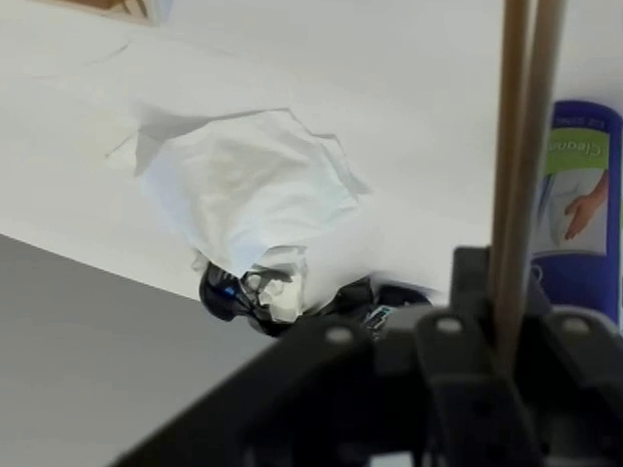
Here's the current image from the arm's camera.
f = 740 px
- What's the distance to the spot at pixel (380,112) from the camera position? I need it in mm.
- Maybe 378 mm.
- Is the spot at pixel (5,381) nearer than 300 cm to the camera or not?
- Yep
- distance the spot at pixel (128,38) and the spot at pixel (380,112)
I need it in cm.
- They're about 12.9 cm apart.
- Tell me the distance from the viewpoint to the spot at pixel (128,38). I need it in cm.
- Estimated at 35.6 cm.
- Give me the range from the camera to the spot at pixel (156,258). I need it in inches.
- Approximately 27.6 in.
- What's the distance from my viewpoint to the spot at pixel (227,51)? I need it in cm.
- I'd estimate 35.2 cm.
